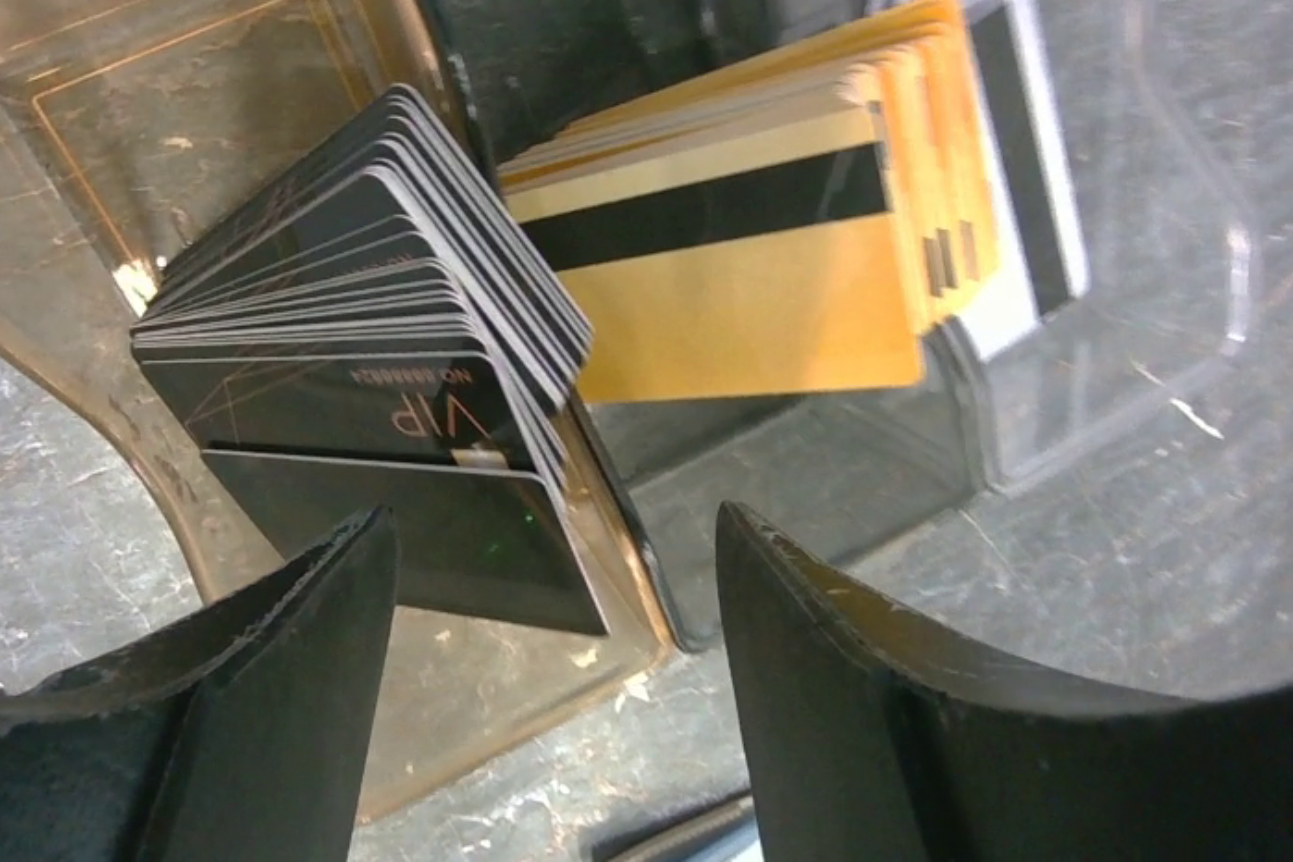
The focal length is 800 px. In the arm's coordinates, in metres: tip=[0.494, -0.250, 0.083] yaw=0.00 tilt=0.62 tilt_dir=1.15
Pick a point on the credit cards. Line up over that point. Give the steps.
Credit cards: pixel (378, 326)
Where the gripper would land: (483, 414)
Gap right in the image ≈ -0.029 m
Gap up in the image ≈ 0.038 m
Image right, in the arm's axes = (cos(yaw), sin(yaw)) = (cos(0.00), sin(0.00)) = (1.000, 0.000)
Image up, in the arm's axes = (-sin(yaw), cos(yaw)) = (0.000, 1.000)
Move = gap right * image right + gap up * image up = -0.029 * (1.000, 0.000) + 0.038 * (0.000, 1.000) = (-0.029, 0.038) m
New position = tip + move = (0.494, -0.250) + (-0.029, 0.038) = (0.465, -0.212) m
Length of the move = sqrt((-0.029)^2 + 0.038^2) = 0.048 m
Lined up already (within 0.02 m)? 0.048 >= 0.02, so no
